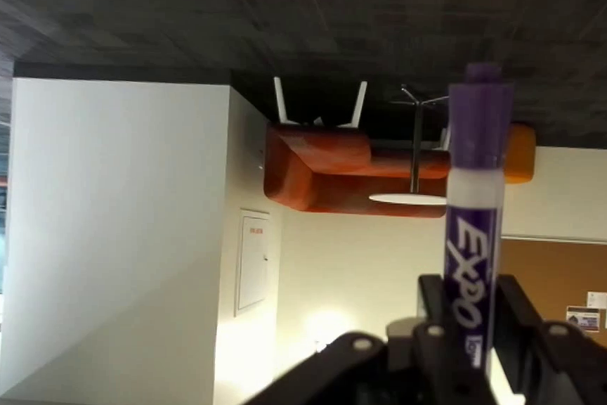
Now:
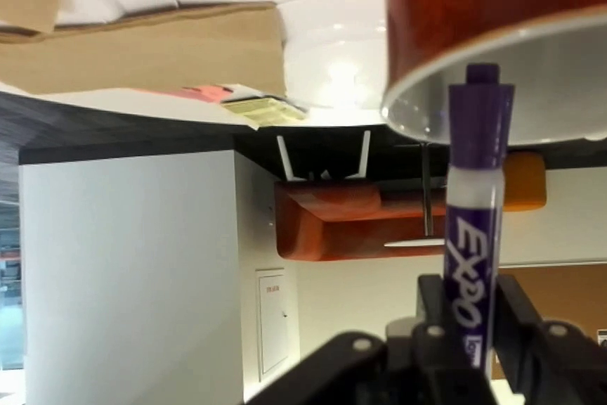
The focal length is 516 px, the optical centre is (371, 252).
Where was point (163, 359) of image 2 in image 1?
[141, 285]
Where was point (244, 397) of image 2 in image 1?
[217, 330]
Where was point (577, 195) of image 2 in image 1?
[564, 173]
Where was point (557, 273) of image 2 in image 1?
[536, 248]
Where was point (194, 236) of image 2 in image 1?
[182, 168]
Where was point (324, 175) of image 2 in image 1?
[317, 122]
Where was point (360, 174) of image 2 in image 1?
[353, 124]
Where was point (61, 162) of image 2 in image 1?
[56, 80]
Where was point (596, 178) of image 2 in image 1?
[585, 159]
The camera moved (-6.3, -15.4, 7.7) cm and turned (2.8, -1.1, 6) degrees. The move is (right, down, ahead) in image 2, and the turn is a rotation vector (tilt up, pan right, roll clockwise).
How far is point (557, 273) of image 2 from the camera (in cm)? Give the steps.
In image 1: (536, 248)
Lens distortion: small
Without the rotation = (536, 248) rotated by (-2.8, 1.1, -6) degrees = (547, 255)
Parallax in y = 255 - 273 = -18 px
Pixels from centre = 255 - 252 = 3 px
Depth = (focal length * move down - pixels from centre * move ahead) / parallax = (516 * (-15.4) - 3 * 7.7) / (-18) = (-7946.4 - 23.1) / (-18) = -7969.5 / (-18) = 442.8 cm
